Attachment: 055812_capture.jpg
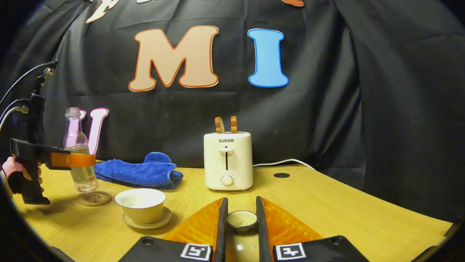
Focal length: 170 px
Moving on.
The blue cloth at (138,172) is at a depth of 44.5 cm.
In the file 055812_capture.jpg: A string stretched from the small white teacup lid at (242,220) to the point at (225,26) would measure 78.5 cm.
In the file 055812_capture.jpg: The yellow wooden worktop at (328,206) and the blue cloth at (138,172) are 50.8 cm apart.
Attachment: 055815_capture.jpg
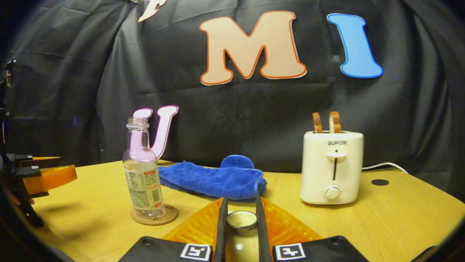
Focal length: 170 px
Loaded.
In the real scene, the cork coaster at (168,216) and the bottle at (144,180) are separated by 9.3 cm, point to point.
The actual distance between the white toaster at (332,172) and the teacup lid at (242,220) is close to 24.2 cm.
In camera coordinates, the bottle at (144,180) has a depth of 23.9 cm.
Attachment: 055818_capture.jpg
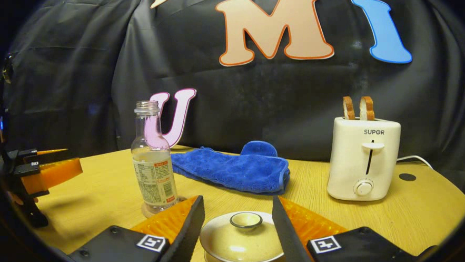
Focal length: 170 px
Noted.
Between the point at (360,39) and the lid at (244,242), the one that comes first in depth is the lid at (244,242).
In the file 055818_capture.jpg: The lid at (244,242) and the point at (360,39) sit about 61.2 cm from each other.
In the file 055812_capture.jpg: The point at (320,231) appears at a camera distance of 18.9 cm.
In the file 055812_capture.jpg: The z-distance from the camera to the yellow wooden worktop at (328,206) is 26.6 cm.
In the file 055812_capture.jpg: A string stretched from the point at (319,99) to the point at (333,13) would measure 61.3 cm.
